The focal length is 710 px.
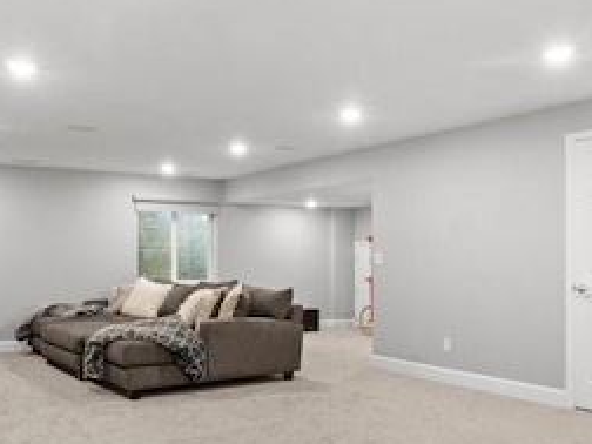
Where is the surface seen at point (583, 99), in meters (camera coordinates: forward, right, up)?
(5.25, 2.14, 0.89)

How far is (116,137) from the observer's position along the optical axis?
274 inches

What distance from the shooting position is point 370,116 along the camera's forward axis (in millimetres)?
5899

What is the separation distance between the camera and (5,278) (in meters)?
8.69

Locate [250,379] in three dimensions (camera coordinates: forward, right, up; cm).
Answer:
(652, -42, -148)

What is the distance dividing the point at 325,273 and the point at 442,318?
5.03 metres

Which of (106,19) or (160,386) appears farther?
(160,386)

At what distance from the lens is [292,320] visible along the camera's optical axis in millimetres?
6685

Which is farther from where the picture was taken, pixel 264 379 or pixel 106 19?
pixel 264 379

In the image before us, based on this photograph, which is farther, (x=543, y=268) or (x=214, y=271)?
(x=214, y=271)

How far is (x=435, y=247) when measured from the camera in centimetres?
654

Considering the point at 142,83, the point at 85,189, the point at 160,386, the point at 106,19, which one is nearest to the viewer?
the point at 106,19

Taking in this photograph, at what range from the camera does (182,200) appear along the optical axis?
1007cm

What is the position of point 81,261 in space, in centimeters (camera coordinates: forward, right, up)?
(921, -277, -54)

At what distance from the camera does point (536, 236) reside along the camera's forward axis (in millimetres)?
5579

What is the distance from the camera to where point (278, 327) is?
641 centimetres

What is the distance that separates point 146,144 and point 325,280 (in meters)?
4.80

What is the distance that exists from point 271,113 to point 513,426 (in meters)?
3.04

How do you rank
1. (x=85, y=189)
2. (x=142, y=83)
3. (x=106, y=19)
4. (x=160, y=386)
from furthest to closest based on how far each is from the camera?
1. (x=85, y=189)
2. (x=160, y=386)
3. (x=142, y=83)
4. (x=106, y=19)

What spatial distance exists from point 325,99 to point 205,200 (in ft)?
17.2

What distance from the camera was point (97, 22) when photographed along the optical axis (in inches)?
144

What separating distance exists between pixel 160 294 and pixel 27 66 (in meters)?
3.92

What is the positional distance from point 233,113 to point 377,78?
1.55 metres
